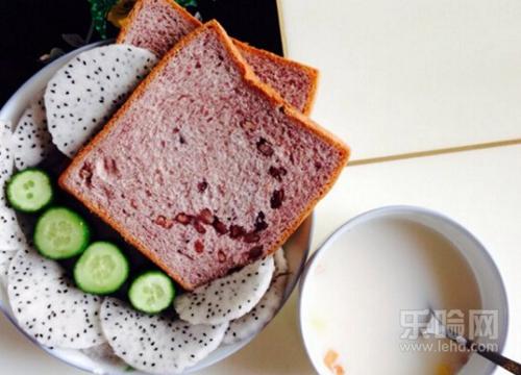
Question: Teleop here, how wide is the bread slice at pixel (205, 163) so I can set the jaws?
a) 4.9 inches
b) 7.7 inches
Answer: a)

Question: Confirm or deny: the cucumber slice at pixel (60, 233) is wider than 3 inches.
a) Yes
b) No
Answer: b)

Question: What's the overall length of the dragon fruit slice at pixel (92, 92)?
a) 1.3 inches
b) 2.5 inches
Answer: b)

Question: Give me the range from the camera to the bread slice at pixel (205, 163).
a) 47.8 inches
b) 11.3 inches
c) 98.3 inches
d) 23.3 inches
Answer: d)

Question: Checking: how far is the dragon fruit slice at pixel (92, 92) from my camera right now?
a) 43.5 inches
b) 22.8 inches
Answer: b)

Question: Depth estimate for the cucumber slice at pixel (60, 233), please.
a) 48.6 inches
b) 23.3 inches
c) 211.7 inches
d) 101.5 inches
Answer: b)

